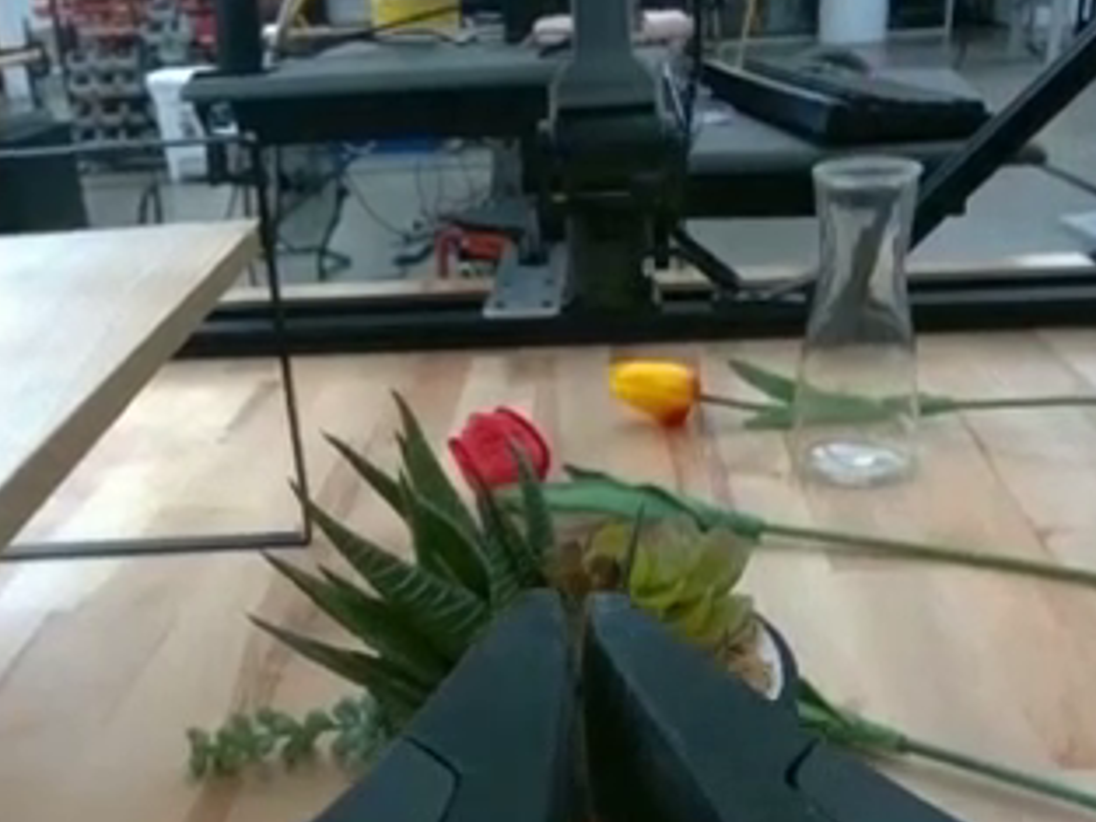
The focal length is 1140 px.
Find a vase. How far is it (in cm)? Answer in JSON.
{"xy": [856, 411], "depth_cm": 53.7}
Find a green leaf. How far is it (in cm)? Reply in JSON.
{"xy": [449, 613], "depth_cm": 29.7}
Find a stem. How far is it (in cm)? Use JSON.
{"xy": [1048, 571], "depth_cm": 46.9}
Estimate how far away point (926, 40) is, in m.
3.693
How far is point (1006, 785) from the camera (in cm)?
34.8
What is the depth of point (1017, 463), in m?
0.567
